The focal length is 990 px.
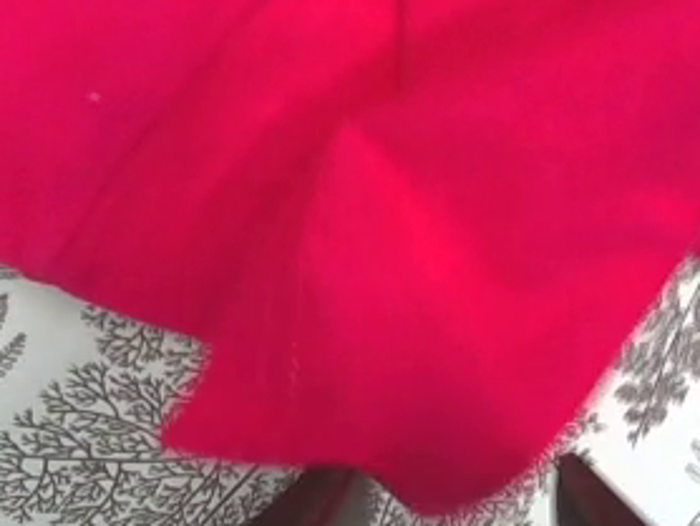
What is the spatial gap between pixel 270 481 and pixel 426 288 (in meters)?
0.075

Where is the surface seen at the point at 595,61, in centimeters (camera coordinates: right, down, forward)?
(3.3, -2.7, 13.2)

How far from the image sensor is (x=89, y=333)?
0.183m

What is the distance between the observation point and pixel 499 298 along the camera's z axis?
14.4 cm

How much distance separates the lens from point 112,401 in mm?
186

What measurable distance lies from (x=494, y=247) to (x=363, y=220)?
20 millimetres

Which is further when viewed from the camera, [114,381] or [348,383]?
[114,381]

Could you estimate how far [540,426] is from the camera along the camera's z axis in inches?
5.97

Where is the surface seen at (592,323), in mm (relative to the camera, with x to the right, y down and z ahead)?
(38, 9, 151)

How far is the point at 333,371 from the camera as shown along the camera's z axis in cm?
13.8

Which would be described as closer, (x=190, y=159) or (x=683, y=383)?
(x=190, y=159)

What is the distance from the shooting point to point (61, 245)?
162mm

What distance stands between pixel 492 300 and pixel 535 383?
0.053 feet

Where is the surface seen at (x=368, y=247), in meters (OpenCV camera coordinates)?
(0.003, -0.002, 0.134)

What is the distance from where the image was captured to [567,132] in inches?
5.27

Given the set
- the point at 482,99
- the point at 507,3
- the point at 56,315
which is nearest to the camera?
the point at 482,99

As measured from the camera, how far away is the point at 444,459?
14.9 centimetres

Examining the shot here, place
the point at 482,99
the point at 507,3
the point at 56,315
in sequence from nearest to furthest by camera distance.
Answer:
the point at 482,99 → the point at 507,3 → the point at 56,315

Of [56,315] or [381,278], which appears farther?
[56,315]

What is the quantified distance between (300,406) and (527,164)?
0.152 feet

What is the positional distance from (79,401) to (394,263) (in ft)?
0.260

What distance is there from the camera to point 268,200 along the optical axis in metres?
0.169
